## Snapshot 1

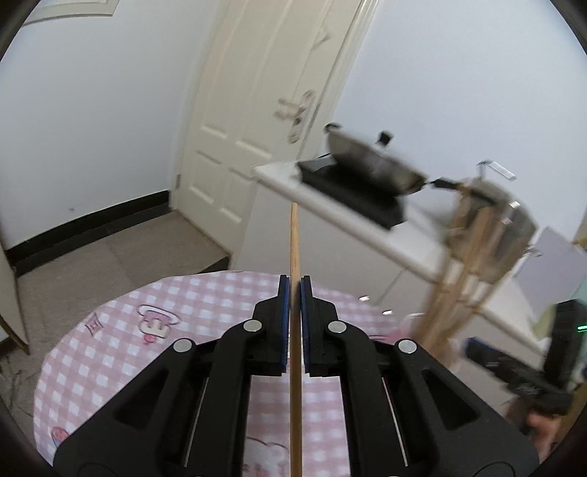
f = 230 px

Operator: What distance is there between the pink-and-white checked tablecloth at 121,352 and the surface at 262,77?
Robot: 115.5 centimetres
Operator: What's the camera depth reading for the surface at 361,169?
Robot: 52.4 centimetres
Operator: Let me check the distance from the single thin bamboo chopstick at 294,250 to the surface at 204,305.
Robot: 17.0 centimetres
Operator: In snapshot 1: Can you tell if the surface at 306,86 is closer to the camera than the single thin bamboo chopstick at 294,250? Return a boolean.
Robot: false
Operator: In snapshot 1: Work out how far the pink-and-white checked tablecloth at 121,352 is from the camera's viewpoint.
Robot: 15.0 centimetres
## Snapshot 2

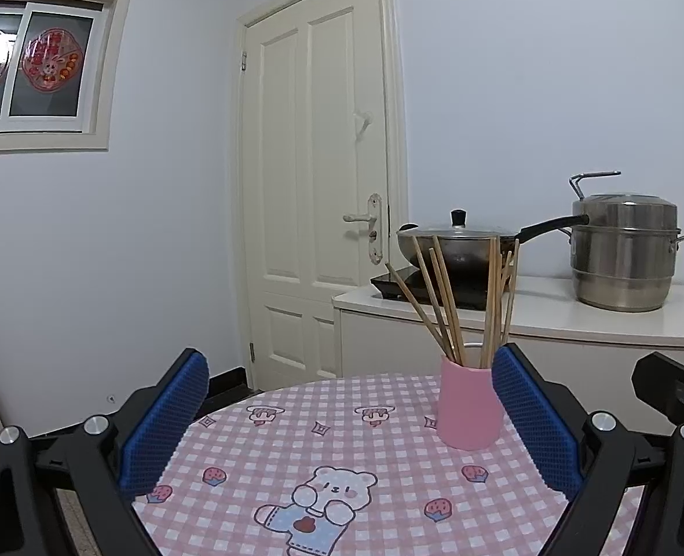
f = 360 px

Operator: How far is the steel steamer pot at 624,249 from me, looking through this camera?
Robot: 54.2 centimetres
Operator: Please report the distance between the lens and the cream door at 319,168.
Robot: 139.3 centimetres
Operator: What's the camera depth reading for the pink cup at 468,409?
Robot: 35.4 centimetres
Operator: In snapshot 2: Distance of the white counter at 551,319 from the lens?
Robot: 58.4 centimetres
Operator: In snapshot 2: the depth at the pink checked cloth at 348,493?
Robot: 30.9 centimetres
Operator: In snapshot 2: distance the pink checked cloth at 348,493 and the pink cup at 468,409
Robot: 15.4 centimetres
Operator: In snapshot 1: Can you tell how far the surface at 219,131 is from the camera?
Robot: 114.3 centimetres
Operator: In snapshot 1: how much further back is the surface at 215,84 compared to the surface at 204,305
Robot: 81.0 centimetres
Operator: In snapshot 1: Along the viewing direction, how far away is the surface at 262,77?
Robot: 93.0 centimetres
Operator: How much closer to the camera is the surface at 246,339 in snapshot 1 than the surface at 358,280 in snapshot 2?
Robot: 130.6 centimetres
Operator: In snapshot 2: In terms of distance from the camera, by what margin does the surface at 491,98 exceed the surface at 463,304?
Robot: 24.0 centimetres
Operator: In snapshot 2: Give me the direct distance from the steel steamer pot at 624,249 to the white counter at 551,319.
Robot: 21.2 centimetres
